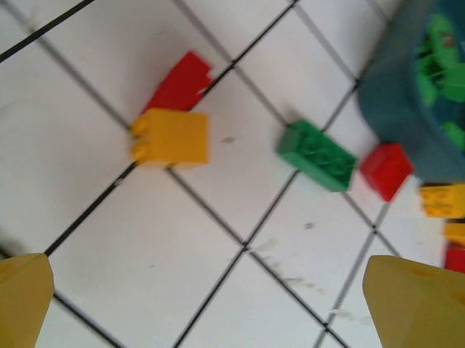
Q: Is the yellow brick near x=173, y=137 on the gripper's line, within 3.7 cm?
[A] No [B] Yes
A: [B]
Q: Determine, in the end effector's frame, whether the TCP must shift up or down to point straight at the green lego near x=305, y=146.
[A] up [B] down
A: [B]
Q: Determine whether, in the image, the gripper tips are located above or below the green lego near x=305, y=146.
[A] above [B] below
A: [B]
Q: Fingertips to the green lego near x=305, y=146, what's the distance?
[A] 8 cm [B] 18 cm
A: [B]
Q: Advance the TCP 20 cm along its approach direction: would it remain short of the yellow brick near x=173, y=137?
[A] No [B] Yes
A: [A]
